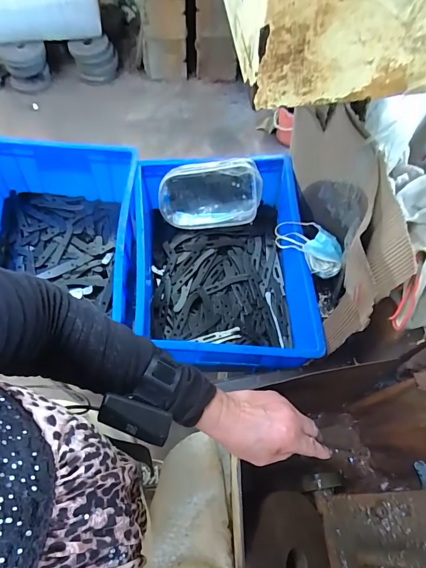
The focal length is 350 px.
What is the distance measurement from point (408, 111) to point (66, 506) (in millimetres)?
623

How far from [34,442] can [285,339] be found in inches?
20.79

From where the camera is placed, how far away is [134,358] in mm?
337

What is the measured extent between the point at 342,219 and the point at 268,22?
31.7 cm

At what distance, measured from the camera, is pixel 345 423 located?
1.918ft

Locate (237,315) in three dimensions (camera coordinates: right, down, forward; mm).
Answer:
(45, 76, 677)

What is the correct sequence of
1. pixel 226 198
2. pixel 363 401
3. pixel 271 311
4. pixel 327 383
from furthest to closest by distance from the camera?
pixel 226 198
pixel 271 311
pixel 363 401
pixel 327 383

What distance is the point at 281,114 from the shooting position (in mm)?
1854

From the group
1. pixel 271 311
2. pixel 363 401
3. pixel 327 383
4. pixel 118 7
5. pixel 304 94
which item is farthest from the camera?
pixel 118 7

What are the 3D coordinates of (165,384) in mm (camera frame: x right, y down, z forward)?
(-49, 109, 340)

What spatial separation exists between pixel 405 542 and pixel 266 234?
23.00 inches

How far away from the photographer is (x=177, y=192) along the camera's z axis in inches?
29.89

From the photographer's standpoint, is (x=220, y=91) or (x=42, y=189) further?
(x=220, y=91)

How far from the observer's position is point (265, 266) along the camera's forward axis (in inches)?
28.97

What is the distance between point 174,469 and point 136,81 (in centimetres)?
193.4

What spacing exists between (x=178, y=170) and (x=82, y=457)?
629 millimetres

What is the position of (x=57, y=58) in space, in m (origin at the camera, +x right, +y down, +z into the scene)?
(-0.766, -1.019, 2.028)

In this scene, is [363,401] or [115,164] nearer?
[363,401]

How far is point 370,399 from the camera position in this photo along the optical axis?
481 millimetres

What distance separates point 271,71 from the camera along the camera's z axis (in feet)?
1.242

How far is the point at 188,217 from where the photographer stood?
76.6 cm

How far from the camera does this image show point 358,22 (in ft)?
1.181

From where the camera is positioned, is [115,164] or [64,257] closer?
[64,257]
